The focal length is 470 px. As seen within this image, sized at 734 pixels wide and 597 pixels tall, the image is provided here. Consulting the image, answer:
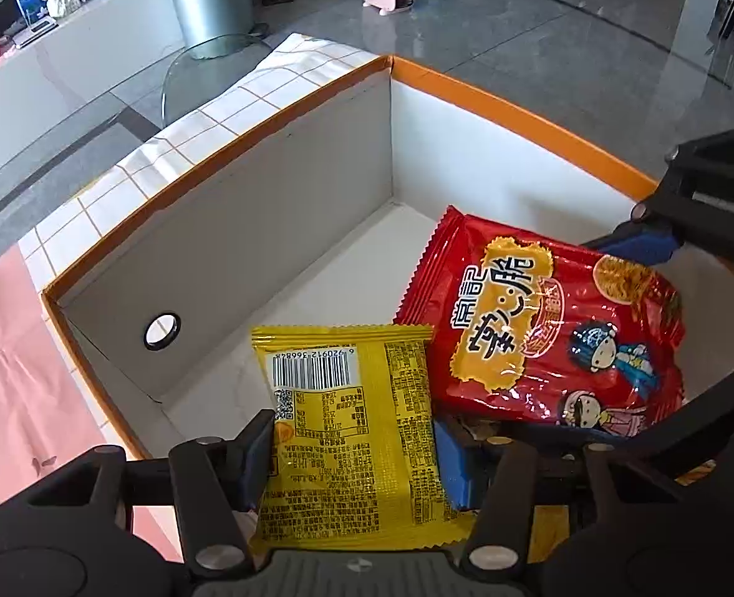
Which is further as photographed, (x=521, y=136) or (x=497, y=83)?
(x=497, y=83)

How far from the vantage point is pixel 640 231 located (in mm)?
140

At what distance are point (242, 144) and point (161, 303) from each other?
0.086 meters

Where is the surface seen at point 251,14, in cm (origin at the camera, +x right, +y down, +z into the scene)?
(-38.2, -95.4, 131.4)

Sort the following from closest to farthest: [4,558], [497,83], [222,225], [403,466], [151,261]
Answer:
[4,558]
[403,466]
[151,261]
[222,225]
[497,83]

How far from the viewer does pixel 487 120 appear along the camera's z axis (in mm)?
223

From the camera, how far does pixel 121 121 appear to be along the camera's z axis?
3.776 ft

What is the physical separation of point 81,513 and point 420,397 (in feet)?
0.351

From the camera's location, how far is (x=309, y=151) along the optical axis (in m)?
0.240

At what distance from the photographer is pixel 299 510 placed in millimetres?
127

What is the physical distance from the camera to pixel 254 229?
239 millimetres

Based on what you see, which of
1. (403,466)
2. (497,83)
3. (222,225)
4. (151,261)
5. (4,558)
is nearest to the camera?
(4,558)

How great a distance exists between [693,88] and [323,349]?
1708mm

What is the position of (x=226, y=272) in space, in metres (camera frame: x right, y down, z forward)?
(-0.075, -0.014, 0.239)

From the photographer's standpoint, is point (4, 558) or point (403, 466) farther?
point (403, 466)

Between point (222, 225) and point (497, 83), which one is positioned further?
point (497, 83)

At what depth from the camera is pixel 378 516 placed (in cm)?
12.8

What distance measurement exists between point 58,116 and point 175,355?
1.437 metres

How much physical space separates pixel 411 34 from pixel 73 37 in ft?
3.534

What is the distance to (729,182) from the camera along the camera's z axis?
0.340 ft

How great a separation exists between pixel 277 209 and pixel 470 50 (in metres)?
1.277

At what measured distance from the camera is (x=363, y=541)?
124mm

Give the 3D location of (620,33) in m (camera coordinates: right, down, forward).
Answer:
(0.975, -1.023, 1.385)
